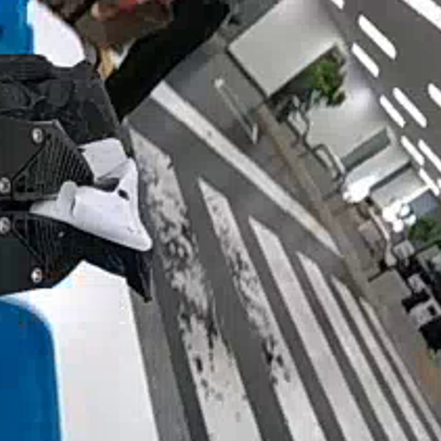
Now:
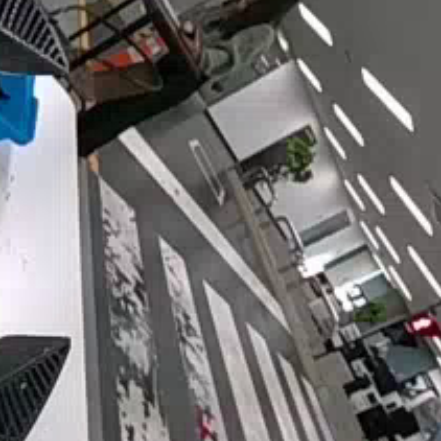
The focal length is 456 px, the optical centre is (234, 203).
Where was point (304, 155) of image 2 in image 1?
[334, 77]
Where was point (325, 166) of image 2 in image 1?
[357, 85]
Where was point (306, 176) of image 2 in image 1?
[339, 99]
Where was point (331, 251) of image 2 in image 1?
[374, 173]
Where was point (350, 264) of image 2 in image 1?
[395, 184]
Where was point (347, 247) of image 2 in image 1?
[391, 167]
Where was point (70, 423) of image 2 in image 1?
[118, 335]
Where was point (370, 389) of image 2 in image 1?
[430, 302]
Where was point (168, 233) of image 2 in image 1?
[207, 174]
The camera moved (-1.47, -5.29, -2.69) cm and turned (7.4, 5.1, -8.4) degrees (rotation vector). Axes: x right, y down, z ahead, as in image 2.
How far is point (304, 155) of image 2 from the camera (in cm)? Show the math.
In image 1: (334, 77)
Lens distortion: small
Corrected for the turn = (334, 77) rotated by (-7.4, -5.1, 8.4) degrees = (303, 152)
Parallax in y = 152 - 155 = -3 px, too small to triangulate
Depth by eye ≈ 759.1 cm
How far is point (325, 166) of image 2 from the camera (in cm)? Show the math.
In image 1: (357, 85)
Lens distortion: small
Corrected for the turn = (357, 85) rotated by (-7.4, -5.1, 8.4) degrees = (323, 163)
Parallax in y = 163 - 166 = -3 px, too small to triangulate
Depth by eye ≈ 757.7 cm
